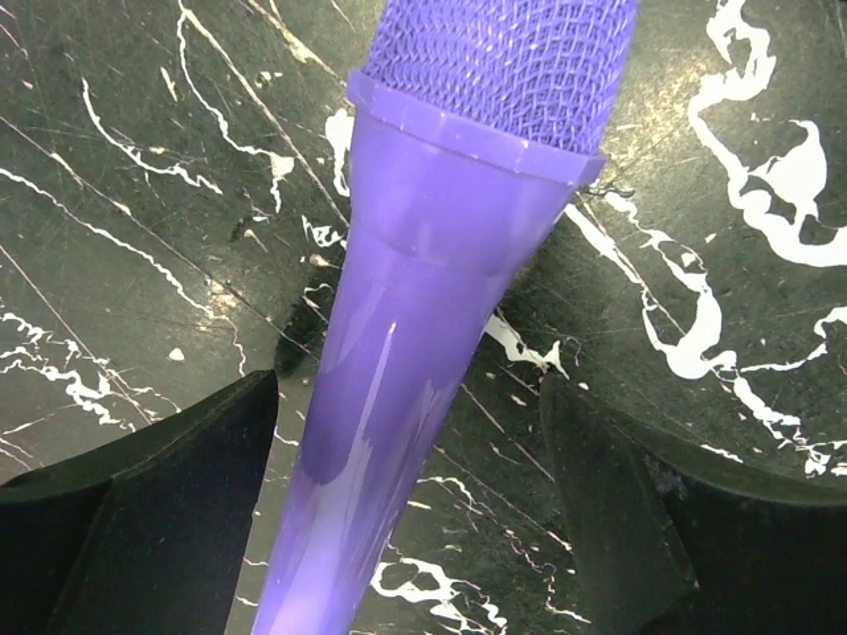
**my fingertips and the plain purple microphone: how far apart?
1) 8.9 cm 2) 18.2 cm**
1

